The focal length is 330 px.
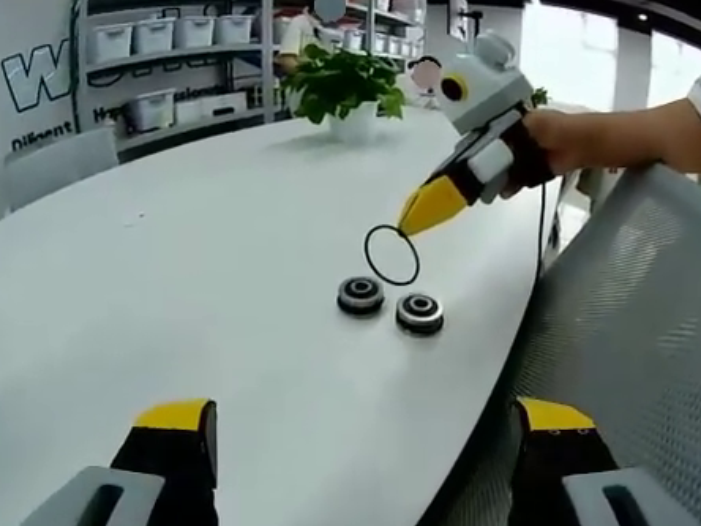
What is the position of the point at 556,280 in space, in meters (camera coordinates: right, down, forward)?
(0.222, 0.020, 0.313)

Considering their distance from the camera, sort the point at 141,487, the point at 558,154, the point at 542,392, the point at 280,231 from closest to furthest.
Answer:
the point at 141,487, the point at 542,392, the point at 558,154, the point at 280,231

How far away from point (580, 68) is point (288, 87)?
5.40m

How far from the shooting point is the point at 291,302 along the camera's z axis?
322 mm

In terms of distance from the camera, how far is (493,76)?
217 millimetres

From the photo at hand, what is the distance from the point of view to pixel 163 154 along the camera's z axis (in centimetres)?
97.8

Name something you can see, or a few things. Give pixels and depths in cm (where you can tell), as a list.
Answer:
- potted plant [344, 89]: 83.4 cm
- ring [392, 251]

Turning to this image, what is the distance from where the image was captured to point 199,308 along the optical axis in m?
0.31

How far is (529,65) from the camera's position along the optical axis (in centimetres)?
419.5

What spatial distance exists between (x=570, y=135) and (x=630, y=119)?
0.08m

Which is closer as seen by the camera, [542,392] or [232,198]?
[542,392]

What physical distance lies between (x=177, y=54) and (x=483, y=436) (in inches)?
95.88

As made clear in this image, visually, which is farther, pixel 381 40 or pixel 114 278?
pixel 381 40

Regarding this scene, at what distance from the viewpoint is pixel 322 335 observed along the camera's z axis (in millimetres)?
284

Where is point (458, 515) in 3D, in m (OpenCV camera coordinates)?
(0.061, 0.154, 0.152)

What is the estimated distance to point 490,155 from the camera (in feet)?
0.69

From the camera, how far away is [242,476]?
172 millimetres

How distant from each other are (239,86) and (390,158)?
8.378 ft
